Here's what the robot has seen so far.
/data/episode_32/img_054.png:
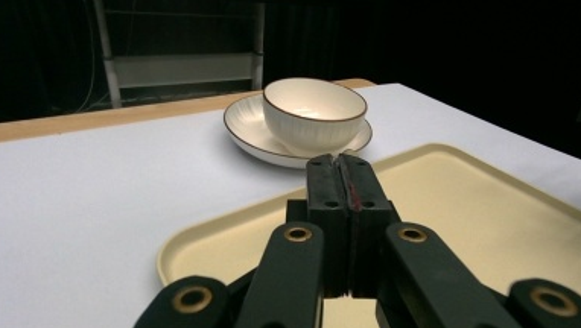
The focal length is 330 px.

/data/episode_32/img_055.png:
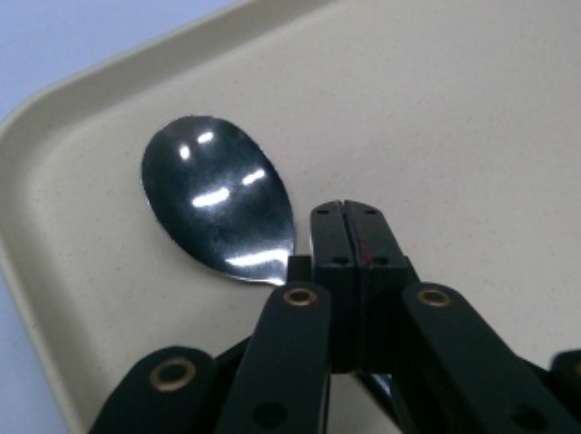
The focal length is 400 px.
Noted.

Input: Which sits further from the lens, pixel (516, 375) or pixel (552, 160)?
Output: Pixel (552, 160)
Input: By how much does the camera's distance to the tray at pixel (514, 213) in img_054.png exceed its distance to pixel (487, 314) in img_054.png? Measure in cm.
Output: Approx. 28.3 cm
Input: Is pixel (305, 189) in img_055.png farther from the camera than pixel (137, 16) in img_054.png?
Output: No
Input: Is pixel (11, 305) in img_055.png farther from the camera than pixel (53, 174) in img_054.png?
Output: No
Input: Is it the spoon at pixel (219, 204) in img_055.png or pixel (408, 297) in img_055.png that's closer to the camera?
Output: Pixel (408, 297) in img_055.png
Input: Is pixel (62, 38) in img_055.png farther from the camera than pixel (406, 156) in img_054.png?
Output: No
